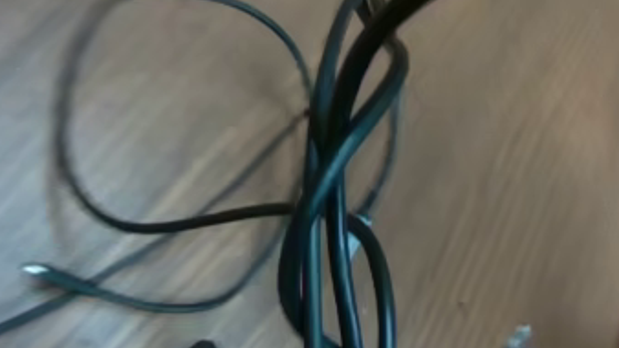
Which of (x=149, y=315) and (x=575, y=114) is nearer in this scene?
(x=149, y=315)

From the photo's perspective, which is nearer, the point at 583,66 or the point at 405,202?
the point at 405,202

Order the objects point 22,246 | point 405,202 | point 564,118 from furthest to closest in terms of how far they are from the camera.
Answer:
point 564,118 > point 405,202 > point 22,246

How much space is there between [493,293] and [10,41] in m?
0.35

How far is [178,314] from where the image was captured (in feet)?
1.10

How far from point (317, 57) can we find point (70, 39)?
0.16m

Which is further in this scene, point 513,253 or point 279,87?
point 513,253

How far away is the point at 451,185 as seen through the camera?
43.8 centimetres

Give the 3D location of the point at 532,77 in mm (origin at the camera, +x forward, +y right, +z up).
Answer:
(505, 196, 85)

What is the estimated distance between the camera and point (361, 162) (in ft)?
1.34

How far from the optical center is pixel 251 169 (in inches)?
14.77

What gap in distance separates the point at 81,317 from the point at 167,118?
0.12 metres

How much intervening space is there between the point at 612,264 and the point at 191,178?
0.36 meters

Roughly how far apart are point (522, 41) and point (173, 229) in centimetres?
34.6

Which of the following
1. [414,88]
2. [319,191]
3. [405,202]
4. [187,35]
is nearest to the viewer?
[319,191]

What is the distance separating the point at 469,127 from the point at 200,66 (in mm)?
212

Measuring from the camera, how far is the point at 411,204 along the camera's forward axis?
0.42 metres

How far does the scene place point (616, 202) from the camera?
1.681ft

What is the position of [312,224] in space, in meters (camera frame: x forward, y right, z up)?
(0.131, 0.001, -0.011)

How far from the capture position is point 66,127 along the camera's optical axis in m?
0.34

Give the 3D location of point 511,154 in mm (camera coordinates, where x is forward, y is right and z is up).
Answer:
(471, 165, 16)

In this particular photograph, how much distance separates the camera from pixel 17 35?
338 millimetres

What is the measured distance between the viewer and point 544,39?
0.53m
